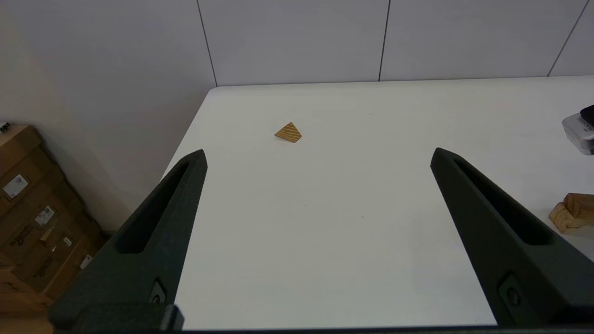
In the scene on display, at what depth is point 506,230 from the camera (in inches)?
3.12

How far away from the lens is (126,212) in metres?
1.108

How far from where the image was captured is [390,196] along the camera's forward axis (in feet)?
1.444

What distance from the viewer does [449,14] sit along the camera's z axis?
62.6 cm

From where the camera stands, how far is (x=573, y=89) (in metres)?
0.672

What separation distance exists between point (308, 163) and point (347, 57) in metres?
0.328

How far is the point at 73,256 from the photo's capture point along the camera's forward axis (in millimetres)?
1083

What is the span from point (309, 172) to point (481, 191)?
0.391 m

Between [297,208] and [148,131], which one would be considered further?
[148,131]

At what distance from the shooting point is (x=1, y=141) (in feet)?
2.655

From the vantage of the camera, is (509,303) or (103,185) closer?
(509,303)

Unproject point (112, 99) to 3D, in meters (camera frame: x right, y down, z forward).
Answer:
(-0.500, -0.189, 0.782)

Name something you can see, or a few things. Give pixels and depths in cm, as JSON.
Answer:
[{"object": "small tan triangular wooden wedge", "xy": [288, 132], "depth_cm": 56.9}]

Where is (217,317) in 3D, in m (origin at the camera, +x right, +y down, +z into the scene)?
(-0.089, 0.156, 0.316)

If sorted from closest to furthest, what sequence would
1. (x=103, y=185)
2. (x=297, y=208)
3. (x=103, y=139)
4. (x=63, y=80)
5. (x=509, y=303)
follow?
1. (x=509, y=303)
2. (x=297, y=208)
3. (x=63, y=80)
4. (x=103, y=139)
5. (x=103, y=185)

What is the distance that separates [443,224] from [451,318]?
0.417 feet

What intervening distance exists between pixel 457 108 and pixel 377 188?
31.1cm

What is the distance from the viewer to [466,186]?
0.326ft
